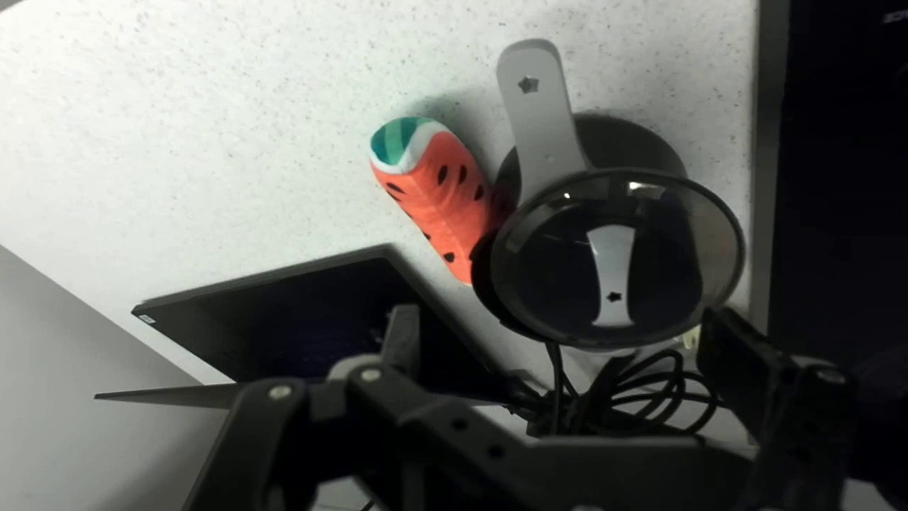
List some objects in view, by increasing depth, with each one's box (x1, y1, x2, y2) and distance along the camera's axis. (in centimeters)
1. gray pot with lid: [472, 40, 744, 350]; 22.1 cm
2. watermelon print sock: [370, 117, 497, 285]; 24.7 cm
3. black cable: [570, 356, 633, 434]; 43.3 cm
4. black laptop: [133, 246, 508, 400]; 49.7 cm

